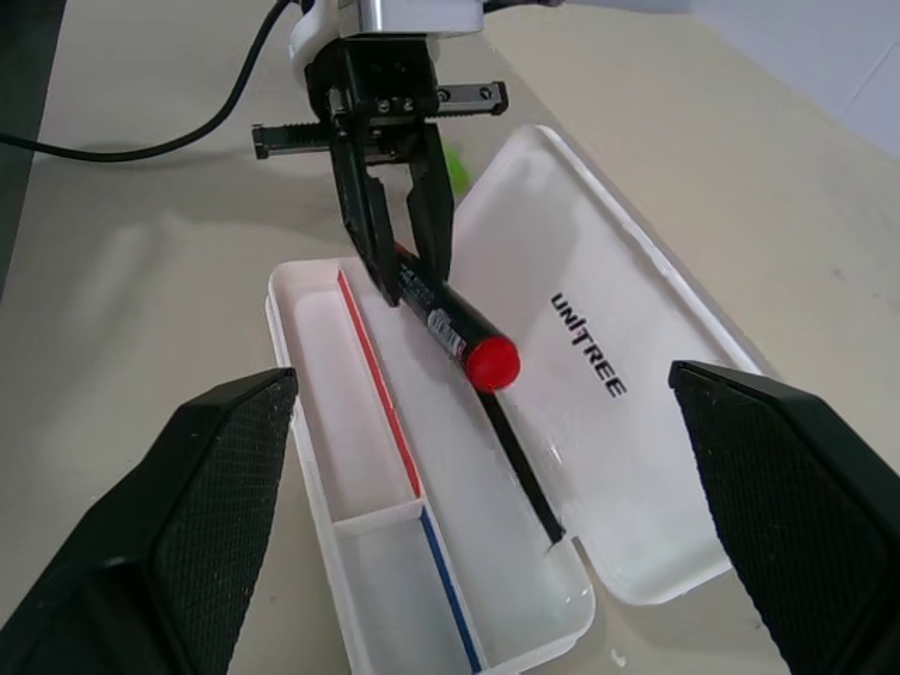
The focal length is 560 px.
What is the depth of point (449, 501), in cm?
23.8
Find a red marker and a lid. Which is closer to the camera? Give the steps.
Red marker: at (467, 336), depth ≈ 21.3 cm
Lid: at (554, 260), depth ≈ 25.4 cm
Compare the depths: 21.3 < 25.4
Answer: red marker
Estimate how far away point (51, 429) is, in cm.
21.5
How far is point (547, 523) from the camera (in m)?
0.237
